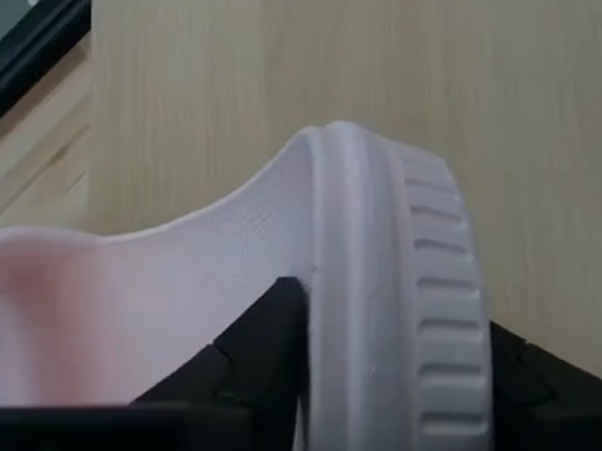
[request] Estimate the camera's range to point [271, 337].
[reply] around 7.8 cm
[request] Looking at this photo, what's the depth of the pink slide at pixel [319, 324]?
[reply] around 8.1 cm
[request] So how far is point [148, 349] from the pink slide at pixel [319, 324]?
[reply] around 11.4 cm
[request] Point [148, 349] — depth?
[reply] around 17.7 cm
